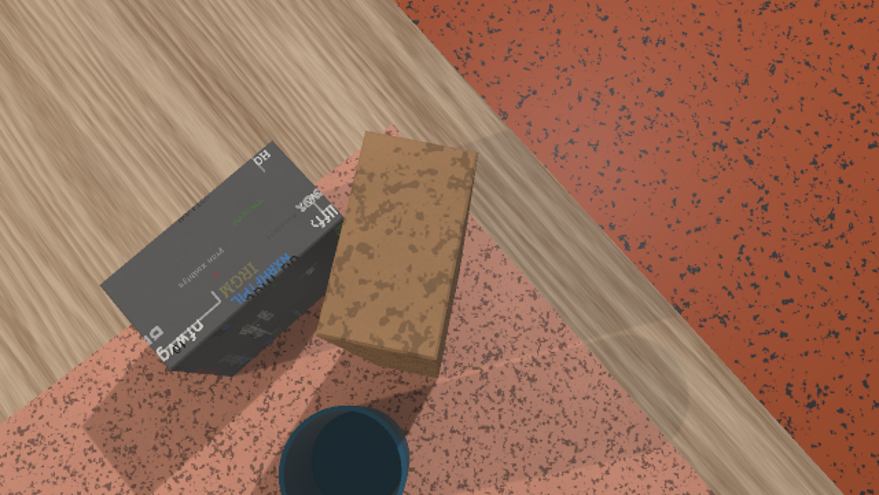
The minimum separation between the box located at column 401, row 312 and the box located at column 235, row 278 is 0.8 inches.
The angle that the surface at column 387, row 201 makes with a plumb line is 90°.
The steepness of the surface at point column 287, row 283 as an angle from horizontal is 90°.
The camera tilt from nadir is 13°.
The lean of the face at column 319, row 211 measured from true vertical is 90°.
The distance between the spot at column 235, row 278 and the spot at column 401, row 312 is 5.2 inches.
